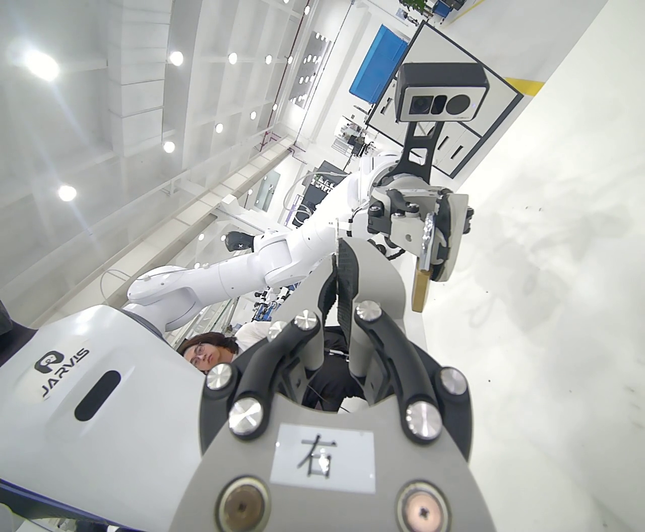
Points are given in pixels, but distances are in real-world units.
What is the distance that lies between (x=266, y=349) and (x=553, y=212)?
36.7cm

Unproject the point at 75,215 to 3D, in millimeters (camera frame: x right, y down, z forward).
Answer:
(-3328, -513, 3032)

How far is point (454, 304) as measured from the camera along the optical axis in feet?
1.237

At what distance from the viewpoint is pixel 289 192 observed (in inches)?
227.87

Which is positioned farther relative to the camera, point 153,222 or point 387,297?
point 153,222

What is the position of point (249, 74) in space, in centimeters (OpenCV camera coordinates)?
(-144.3, -354.6, 464.9)

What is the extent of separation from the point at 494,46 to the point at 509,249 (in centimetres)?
354.1

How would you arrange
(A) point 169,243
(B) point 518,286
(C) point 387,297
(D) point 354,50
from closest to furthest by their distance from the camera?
(C) point 387,297 < (B) point 518,286 < (A) point 169,243 < (D) point 354,50

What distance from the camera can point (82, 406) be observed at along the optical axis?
27.9cm

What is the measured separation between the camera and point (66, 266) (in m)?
3.146

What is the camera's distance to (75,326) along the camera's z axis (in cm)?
35.0

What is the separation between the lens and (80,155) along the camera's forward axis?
277.5 cm

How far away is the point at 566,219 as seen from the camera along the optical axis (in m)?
0.257

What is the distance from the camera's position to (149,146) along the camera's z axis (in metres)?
3.549

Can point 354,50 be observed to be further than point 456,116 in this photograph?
Yes

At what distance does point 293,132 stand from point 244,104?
4.416ft

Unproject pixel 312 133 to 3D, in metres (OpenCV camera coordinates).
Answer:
(-0.243, -2.903, 5.783)

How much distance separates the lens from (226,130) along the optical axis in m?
4.885

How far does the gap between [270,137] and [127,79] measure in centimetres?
350.6

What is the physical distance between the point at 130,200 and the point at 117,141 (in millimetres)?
935

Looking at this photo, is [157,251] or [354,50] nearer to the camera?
[157,251]

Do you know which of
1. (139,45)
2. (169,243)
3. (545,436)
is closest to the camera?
(545,436)

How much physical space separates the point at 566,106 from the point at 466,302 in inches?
12.65
